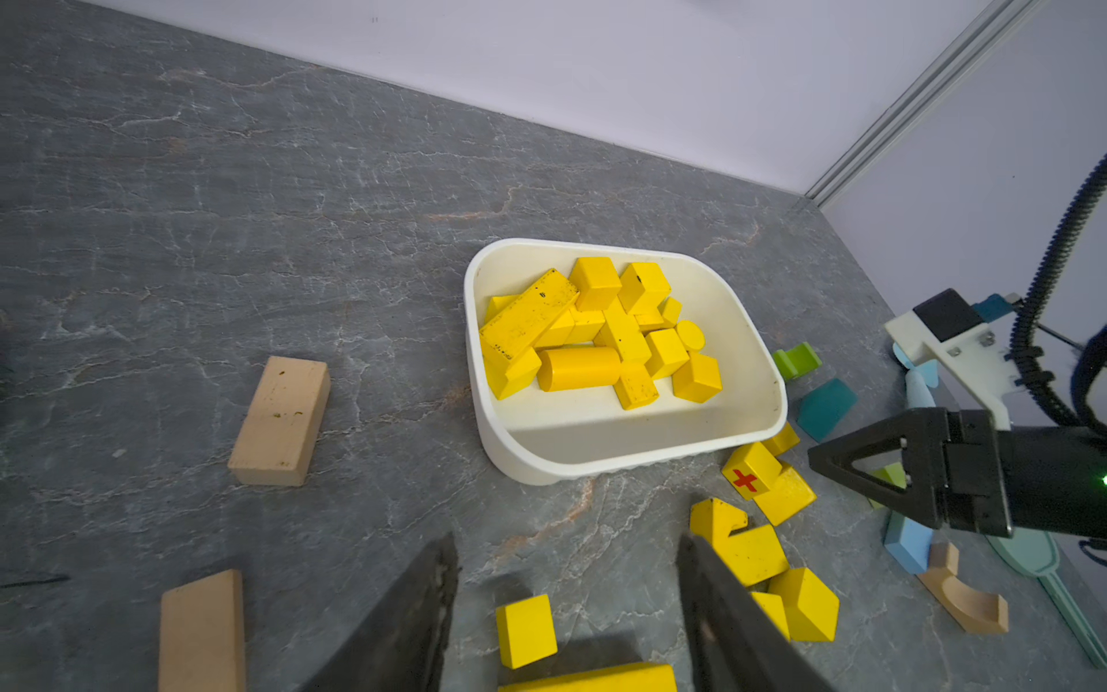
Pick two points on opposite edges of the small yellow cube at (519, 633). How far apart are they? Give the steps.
Real size ≈ 2.9 cm
Edges: (498, 637), (553, 627)
Size in the image = √((553 - 498)² + (637 - 627)²) = 56 px
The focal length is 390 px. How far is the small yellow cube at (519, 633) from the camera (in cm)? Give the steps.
Distance = focal length · real size / size in the image = 390 · 2.9 / 56 = 20.2 cm
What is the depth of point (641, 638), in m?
0.241
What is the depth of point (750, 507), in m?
0.321
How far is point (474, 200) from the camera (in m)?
0.389
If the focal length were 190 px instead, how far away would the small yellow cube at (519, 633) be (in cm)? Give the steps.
Distance = focal length · real size / size in the image = 190 · 2.9 / 56 = 9.8 cm
